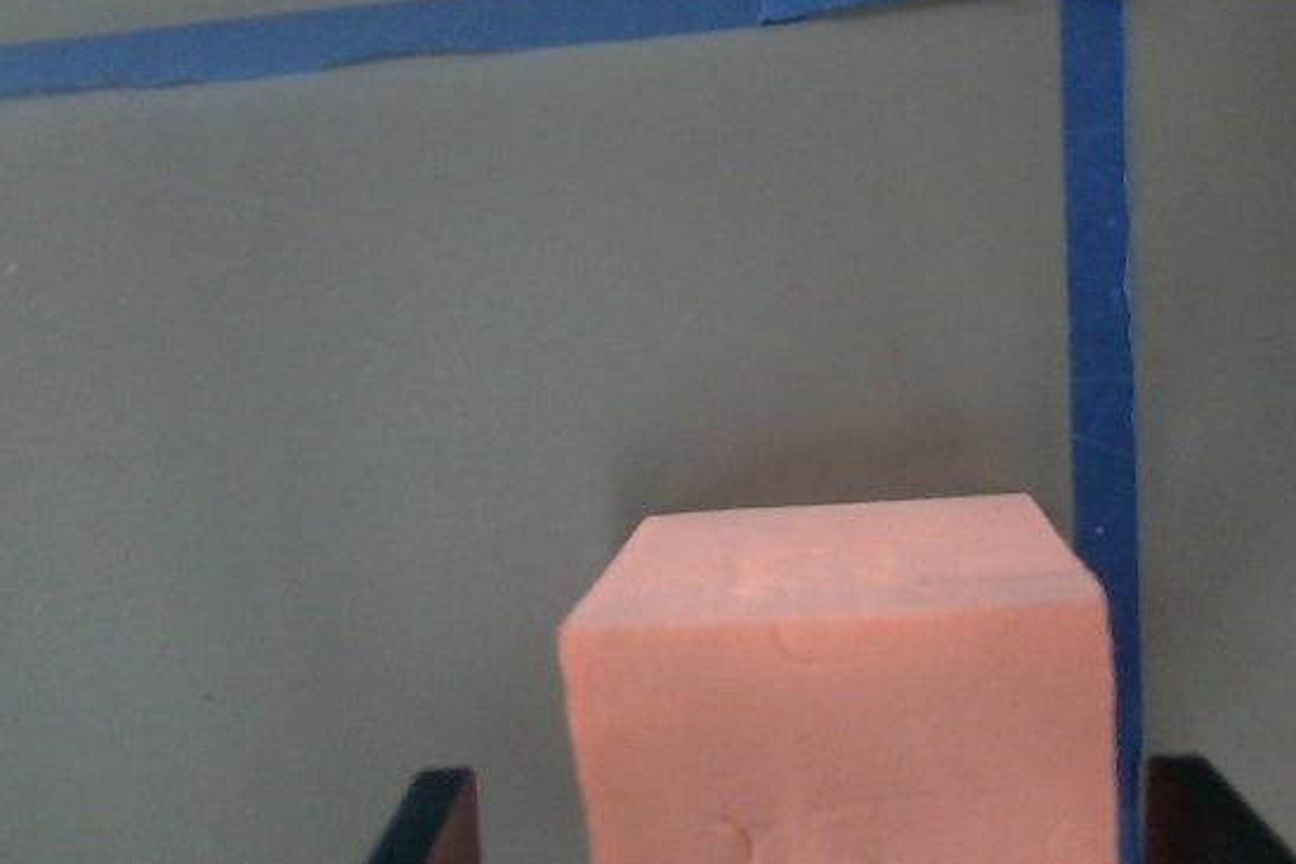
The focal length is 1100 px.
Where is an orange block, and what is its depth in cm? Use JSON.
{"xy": [841, 709], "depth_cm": 12.1}
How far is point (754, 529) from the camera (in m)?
0.17
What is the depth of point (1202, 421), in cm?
17.3
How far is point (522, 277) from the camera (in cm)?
18.3
